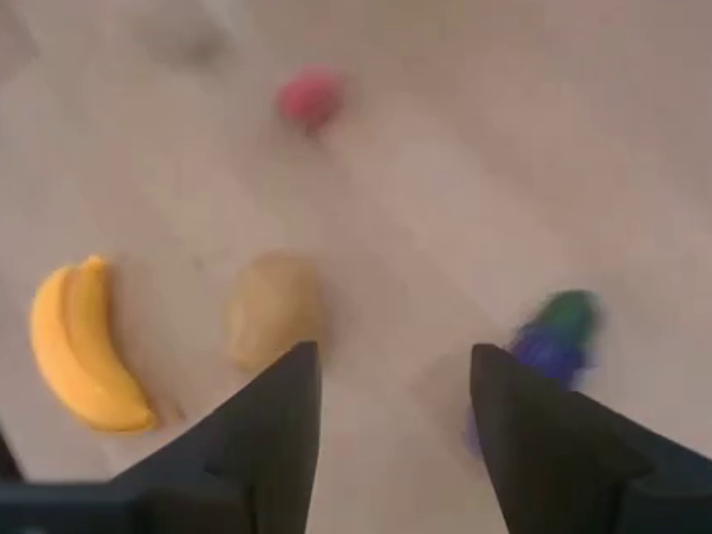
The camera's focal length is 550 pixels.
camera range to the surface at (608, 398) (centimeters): 22.6
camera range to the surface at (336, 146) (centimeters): 27.5
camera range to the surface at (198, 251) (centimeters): 28.3
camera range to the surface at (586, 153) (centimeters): 24.9
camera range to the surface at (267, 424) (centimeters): 6.7
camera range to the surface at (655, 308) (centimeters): 23.1
